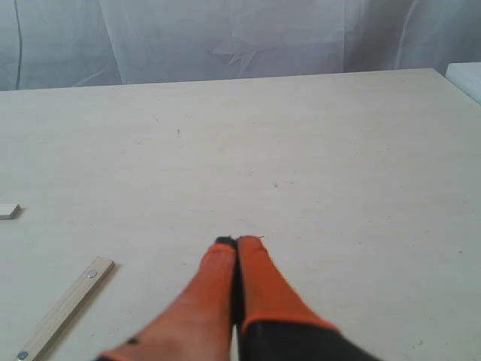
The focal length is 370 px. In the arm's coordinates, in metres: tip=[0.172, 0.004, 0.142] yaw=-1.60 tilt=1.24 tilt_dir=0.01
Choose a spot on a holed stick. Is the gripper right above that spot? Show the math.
Holed stick: pixel (67, 309)
Spot straight below the gripper: below the picture
Gap right in the picture ≈ -0.152 m
Gap up in the picture ≈ 0.088 m
Picture right, in the arm's axes = (cos(yaw), sin(yaw)) = (cos(-1.60), sin(-1.60)) = (-0.029, -1.000)
Picture up, in the arm's axes = (-sin(yaw), cos(yaw)) = (1.000, -0.029)
Move = gap right × picture right + gap up × picture up = -0.152 × (-0.029, -1.000) + 0.088 × (1.000, -0.029) = (0.092, 0.149) m
Target = tip + move = (0.172, 0.004) + (0.092, 0.149) = (0.264, 0.153) m
Length of the move = √(0.092² + 0.149²) = 0.175 m
Lined up (within 0.02 m)? 0.175 ≥ 0.02, so no
